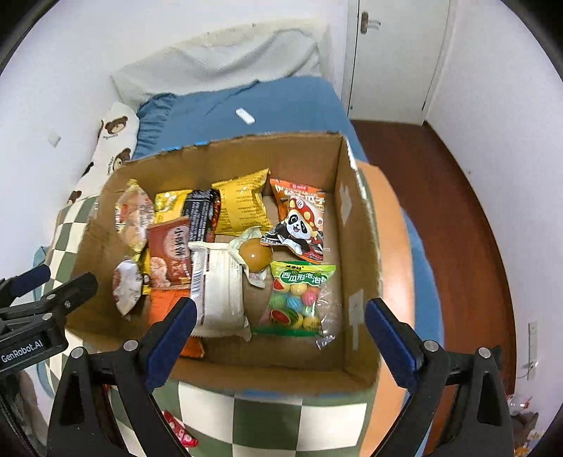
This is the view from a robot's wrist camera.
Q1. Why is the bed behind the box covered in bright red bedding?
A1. It isn't; the bedding behind the box is blue.

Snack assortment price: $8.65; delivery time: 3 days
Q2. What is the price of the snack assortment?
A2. It's $8.65.

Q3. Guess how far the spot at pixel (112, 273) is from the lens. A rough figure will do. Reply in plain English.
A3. About 0.25 m from the camera.

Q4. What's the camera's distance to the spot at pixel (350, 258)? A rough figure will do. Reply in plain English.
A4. It's 0.22 m away.

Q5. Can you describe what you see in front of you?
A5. An open cardboard box holding various snack packets and other packaged items sits between my black gripper fingers in a bedroom, with a blue-covered bed and a white door behind it.

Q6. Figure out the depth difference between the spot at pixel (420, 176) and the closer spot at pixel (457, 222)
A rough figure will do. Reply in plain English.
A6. It's 0.18 m deeper.

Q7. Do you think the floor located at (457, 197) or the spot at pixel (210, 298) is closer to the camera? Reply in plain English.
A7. The spot at pixel (210, 298) is closer.

